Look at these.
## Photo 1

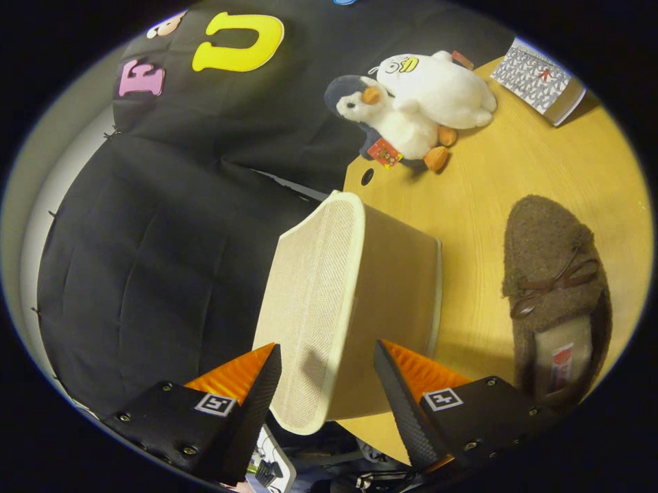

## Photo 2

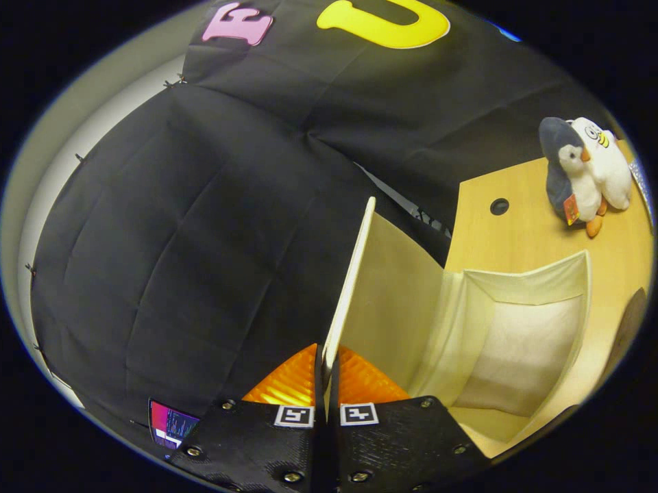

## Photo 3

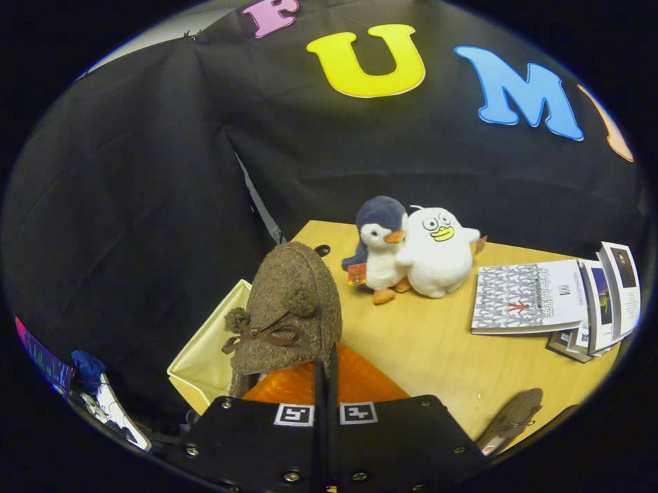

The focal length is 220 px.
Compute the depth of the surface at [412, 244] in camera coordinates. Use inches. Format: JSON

{"estimate_in": 15.7}

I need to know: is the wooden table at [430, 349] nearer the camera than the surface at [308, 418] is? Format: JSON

{"estimate": false}

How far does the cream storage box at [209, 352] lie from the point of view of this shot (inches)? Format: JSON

{"estimate_in": 12.7}

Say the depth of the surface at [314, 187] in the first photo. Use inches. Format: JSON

{"estimate_in": 40.5}

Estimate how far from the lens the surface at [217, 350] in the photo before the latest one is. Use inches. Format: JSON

{"estimate_in": 25.6}

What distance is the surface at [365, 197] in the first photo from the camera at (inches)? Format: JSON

{"estimate_in": 21.7}

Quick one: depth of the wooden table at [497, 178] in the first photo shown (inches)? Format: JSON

{"estimate_in": 8.8}

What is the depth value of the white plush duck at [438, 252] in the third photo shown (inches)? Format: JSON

{"estimate_in": 14.7}

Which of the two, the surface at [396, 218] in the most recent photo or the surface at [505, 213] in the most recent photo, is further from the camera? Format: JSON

{"estimate": "surface at [505, 213] in the most recent photo"}

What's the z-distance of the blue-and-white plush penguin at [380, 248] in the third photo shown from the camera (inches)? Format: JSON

{"estimate_in": 15.7}

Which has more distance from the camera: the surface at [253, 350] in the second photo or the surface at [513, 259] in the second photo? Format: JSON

{"estimate": "surface at [253, 350] in the second photo"}

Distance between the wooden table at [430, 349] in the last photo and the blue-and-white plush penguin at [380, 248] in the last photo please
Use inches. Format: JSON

{"estimate_in": 9.6}

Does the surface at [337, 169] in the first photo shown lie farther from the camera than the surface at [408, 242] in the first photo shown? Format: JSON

{"estimate": true}

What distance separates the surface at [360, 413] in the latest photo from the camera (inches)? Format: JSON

{"estimate_in": 2.4}

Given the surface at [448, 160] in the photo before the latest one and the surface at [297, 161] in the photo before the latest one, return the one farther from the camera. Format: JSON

{"estimate": "surface at [297, 161] in the photo before the latest one"}

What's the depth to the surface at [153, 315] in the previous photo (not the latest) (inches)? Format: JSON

{"estimate_in": 22.0}

